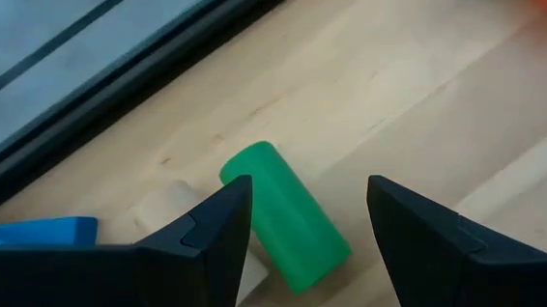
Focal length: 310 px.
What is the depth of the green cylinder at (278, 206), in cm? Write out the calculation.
Real span ≈ 6.0 cm
Endpoints: (241, 152), (325, 275)
Span in the image = √((325 - 241)² + (275 - 152)²) = 149 px
Depth = focal length × real span / span in the image = 310 × 6.0 / 149 = 12.5 cm
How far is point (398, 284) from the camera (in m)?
0.08
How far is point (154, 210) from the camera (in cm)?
15.9
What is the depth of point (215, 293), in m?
0.07
